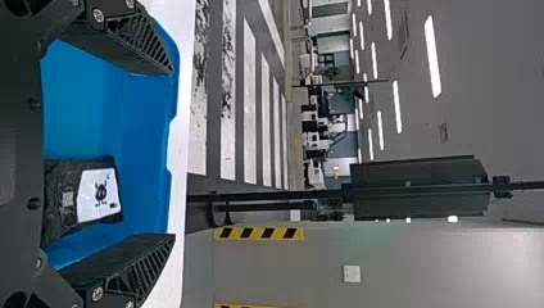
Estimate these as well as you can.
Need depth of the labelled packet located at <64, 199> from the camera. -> 10.8 inches or so.
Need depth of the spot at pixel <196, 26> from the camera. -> 93.0 inches or so.
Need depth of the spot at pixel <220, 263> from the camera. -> 94.4 inches or so.
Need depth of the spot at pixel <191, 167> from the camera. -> 84.8 inches or so.
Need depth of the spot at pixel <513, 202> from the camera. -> 100.6 inches or so.
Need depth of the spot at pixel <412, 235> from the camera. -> 83.5 inches or so.
